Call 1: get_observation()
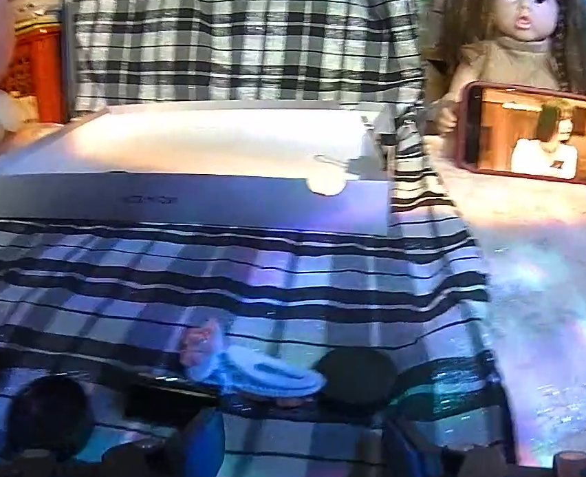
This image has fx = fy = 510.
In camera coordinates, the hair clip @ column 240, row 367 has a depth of 0.19 metres.
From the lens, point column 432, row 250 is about 0.29 metres away.
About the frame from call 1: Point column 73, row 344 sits 0.21 metres from the camera.
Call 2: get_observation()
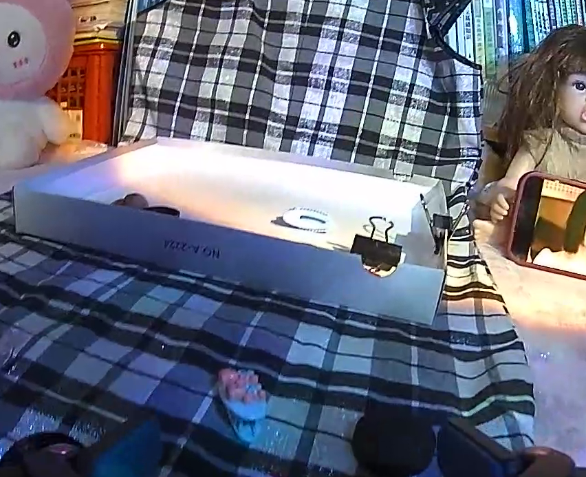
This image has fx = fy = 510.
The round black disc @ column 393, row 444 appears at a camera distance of 0.19 metres.
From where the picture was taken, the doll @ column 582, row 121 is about 0.41 metres away.
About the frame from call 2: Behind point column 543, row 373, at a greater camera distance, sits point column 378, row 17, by 0.27 metres.
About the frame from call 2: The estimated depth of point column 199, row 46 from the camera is 0.54 metres.
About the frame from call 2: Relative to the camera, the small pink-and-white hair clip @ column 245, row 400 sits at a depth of 0.19 metres.
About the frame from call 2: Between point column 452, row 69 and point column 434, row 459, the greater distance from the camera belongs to point column 452, row 69.
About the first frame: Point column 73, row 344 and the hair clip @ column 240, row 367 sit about 0.08 metres from each other.
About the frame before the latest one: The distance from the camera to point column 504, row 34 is 0.44 metres.
